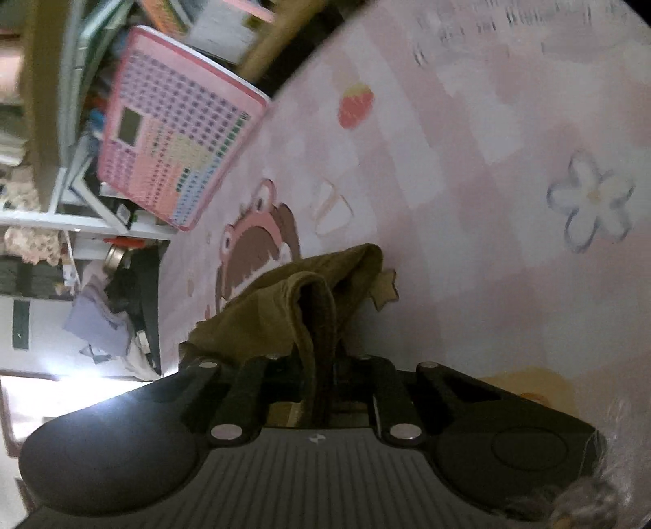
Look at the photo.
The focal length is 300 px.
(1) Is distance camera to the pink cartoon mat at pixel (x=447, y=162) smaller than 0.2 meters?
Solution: Yes.
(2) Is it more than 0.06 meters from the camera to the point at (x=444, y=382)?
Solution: Yes.
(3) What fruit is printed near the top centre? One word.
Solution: Strawberry
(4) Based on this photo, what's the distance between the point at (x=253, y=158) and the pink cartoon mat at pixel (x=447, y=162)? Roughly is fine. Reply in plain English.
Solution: Approximately 0.25 meters.
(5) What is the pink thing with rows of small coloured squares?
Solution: A keyboard-like toy
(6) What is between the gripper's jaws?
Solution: An olive-brown cloth
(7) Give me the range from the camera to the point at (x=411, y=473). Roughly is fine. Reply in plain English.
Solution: Looks like 0.04 meters.
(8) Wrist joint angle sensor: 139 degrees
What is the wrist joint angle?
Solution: The wrist joint angle is 139 degrees.
